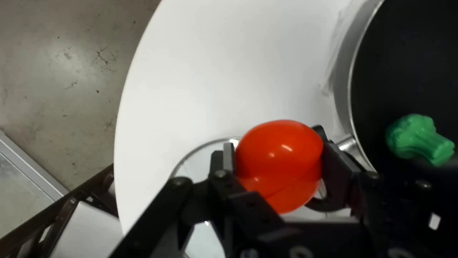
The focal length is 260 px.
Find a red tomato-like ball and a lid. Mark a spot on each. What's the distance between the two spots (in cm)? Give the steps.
Red tomato-like ball: pixel (279, 161), depth ≈ 14.8 cm
Lid: pixel (194, 161), depth ≈ 39.6 cm
Gap across the image ≈ 8.5 cm
Depth gap = 39.6 - 14.8 = 24.8 cm
Distance = sqrt(gap across the image^2 + depth gap^2) = sqrt(8.5^2 + 24.8^2) = 26.2 cm
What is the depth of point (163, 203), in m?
0.103
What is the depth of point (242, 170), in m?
0.156
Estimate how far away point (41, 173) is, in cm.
136.9
